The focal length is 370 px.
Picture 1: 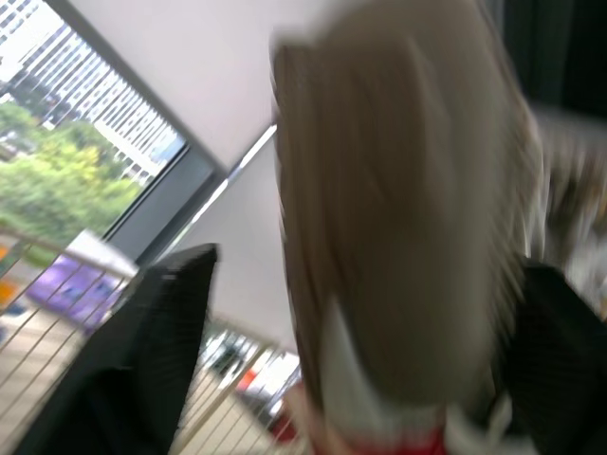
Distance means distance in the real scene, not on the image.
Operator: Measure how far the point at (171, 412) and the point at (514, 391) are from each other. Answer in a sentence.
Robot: The point at (171, 412) and the point at (514, 391) are 6.7 centimetres apart.
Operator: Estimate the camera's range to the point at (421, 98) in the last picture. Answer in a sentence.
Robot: The distance from the camera to the point at (421, 98) in the last picture is 6.4 centimetres.
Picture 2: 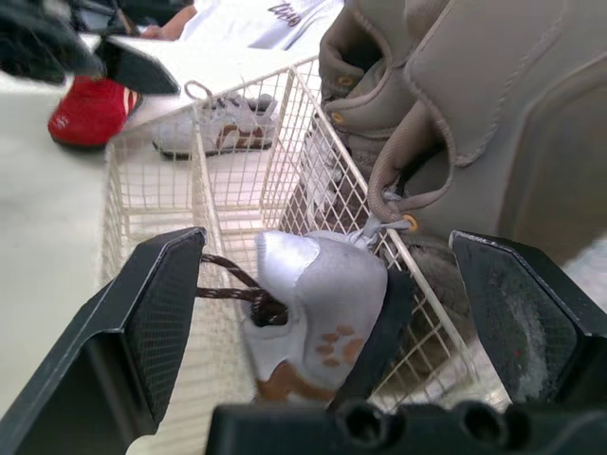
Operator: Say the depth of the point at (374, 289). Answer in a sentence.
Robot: Measured from the camera, the point at (374, 289) is 14.3 centimetres away.
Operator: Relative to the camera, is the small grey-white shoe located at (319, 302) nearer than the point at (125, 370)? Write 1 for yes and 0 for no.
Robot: 0
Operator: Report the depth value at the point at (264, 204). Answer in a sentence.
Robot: The estimated depth of the point at (264, 204) from the camera is 36.9 centimetres.
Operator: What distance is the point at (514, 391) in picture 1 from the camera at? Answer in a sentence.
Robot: The camera depth at the point at (514, 391) in picture 1 is 7.3 centimetres.
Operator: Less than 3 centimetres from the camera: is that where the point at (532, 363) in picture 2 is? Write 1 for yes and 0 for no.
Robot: 0
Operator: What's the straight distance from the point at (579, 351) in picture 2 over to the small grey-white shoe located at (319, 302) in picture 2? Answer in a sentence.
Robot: The segment joining the point at (579, 351) in picture 2 and the small grey-white shoe located at (319, 302) in picture 2 has a length of 9.1 centimetres.
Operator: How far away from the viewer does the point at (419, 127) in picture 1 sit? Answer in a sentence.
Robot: The photo places the point at (419, 127) in picture 1 at a depth of 6.4 centimetres.
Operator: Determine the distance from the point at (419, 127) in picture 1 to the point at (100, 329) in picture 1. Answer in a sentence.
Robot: The segment joining the point at (419, 127) in picture 1 and the point at (100, 329) in picture 1 has a length of 6.7 centimetres.
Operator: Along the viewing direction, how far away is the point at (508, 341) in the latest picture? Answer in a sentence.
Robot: The camera depth at the point at (508, 341) in the latest picture is 7.6 centimetres.
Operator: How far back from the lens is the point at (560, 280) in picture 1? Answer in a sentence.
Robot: Looking through the camera, the point at (560, 280) in picture 1 is about 7.1 centimetres away.
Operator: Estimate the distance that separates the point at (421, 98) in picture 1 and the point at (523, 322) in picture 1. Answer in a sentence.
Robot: The Euclidean distance from the point at (421, 98) in picture 1 to the point at (523, 322) in picture 1 measures 4.6 centimetres.
